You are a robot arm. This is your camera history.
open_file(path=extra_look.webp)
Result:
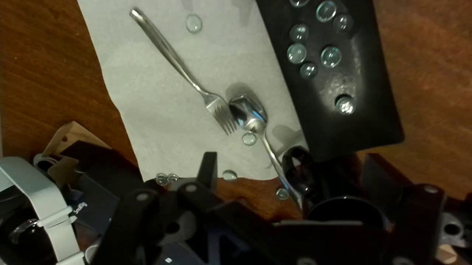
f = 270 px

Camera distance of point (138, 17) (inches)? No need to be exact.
12 in
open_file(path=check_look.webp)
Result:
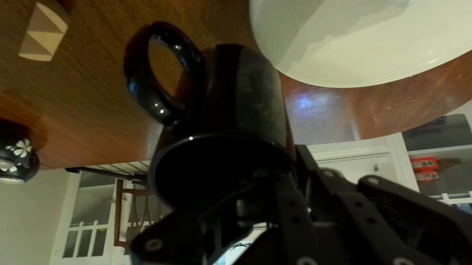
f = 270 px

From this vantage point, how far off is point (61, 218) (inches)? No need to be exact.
83 in
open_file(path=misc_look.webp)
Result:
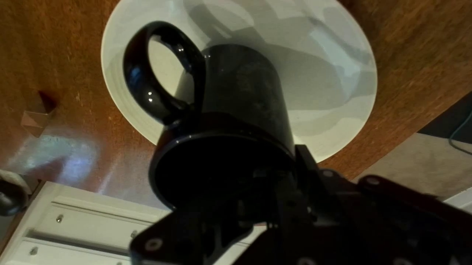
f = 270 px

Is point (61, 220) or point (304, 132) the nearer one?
point (304, 132)
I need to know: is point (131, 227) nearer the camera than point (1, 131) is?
no
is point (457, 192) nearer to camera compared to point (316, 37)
no
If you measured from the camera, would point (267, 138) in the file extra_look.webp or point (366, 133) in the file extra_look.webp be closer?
point (366, 133) in the file extra_look.webp
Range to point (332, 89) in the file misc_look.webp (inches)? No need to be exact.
9 in
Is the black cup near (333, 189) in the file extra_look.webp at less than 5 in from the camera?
no
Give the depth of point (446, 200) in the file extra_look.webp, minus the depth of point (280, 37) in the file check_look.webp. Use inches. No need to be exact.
-5 in
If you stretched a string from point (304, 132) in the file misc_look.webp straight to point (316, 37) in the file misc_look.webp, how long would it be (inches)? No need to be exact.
4 in
